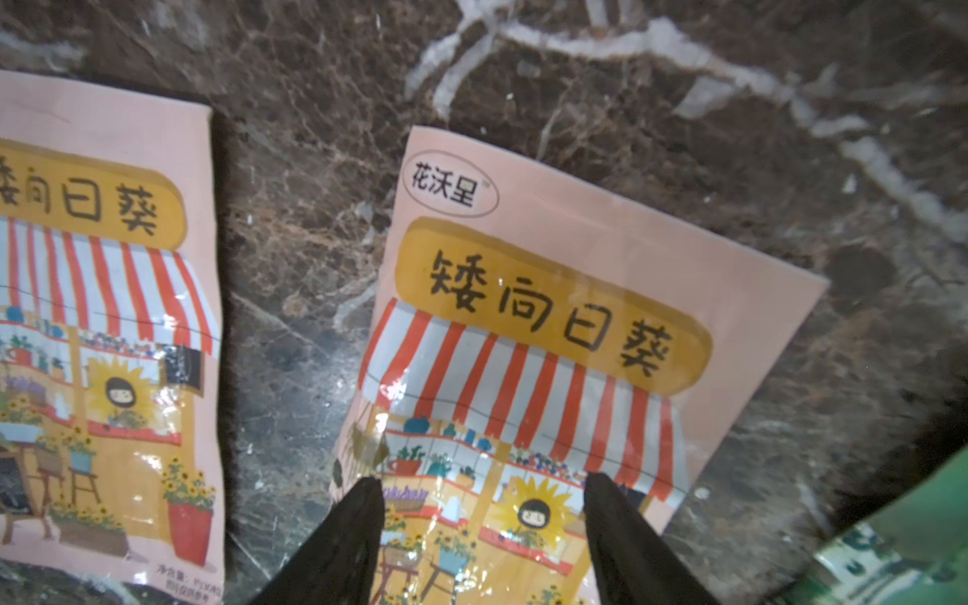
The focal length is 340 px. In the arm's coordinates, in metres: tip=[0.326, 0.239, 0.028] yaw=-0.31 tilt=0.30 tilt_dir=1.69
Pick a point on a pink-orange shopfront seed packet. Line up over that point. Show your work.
Pink-orange shopfront seed packet: at (112, 505)
Where the gripper would land: (488, 467)
Gap right in the image ≈ -0.146 m
Gap up in the image ≈ -0.030 m
Image right, in the arm's axes = (cos(yaw), sin(yaw)) = (cos(-0.31), sin(-0.31)) = (0.952, -0.305)
Image up, in the arm's axes = (-sin(yaw), cos(yaw)) = (0.305, 0.952)
Move = gap right · image right + gap up · image up = -0.146 · (0.952, -0.305) + (-0.030) · (0.305, 0.952) = (-0.148, 0.016) m
Goal = tip + move = (0.326, 0.239) + (-0.148, 0.016) = (0.178, 0.255) m
Length of the move = √((-0.148)² + 0.016²) = 0.149 m
Lined up to begin with (within 0.02 m)? 0.149 ≥ 0.02, so no
